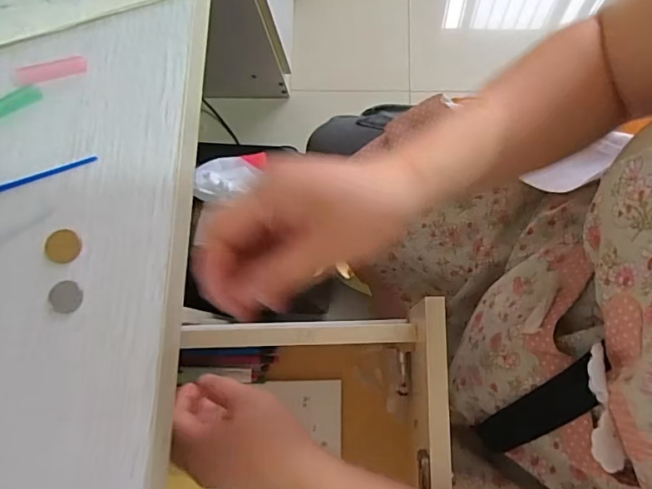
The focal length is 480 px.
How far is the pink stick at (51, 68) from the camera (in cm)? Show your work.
Endpoints: (15, 79), (87, 63)
Physical size ≈ 4.6 cm
Size in pixels = √((87 - 15)² + (79 - 63)²) = 74 px
Distance from the camera = focal length · physical size / size in pixels = 480 · 4.6 / 74 = 29.8 cm
